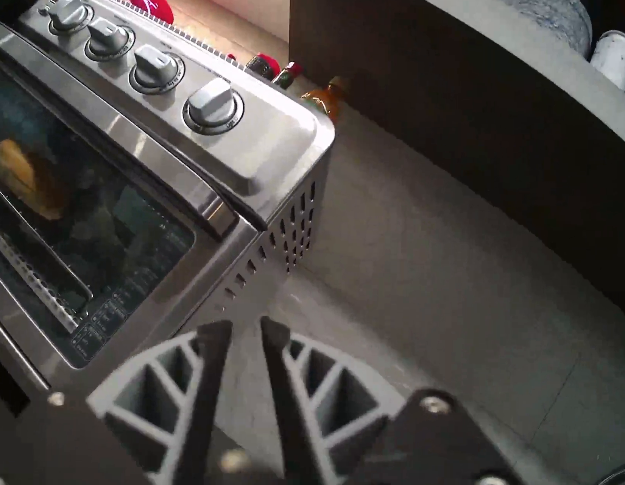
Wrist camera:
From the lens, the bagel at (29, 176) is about 30 cm away.
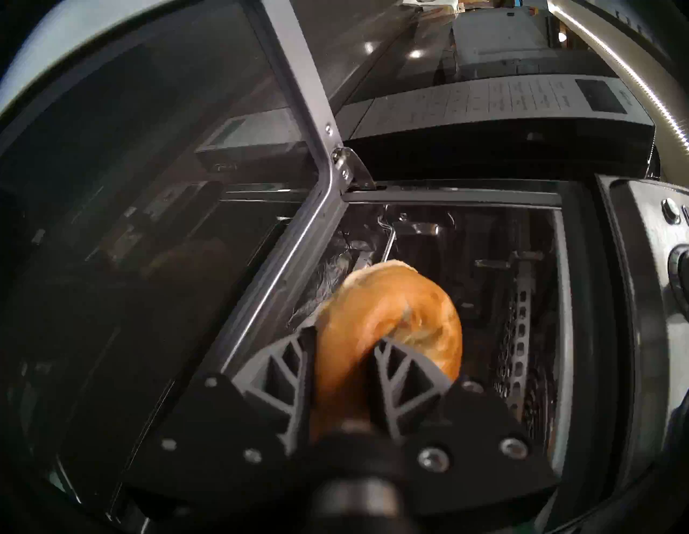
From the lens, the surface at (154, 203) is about 16 cm away.
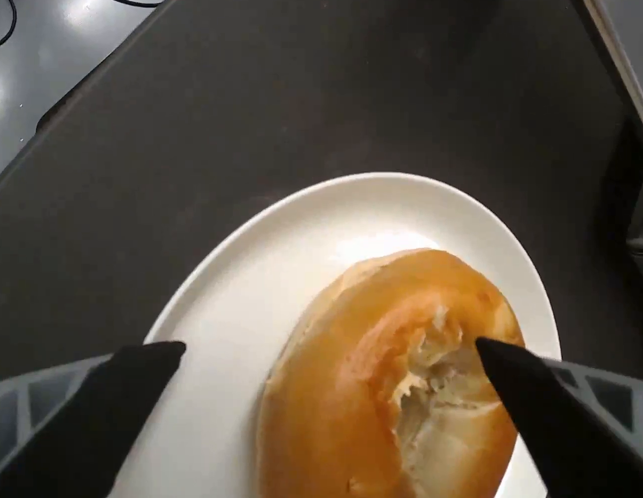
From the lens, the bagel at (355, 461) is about 12 cm away.
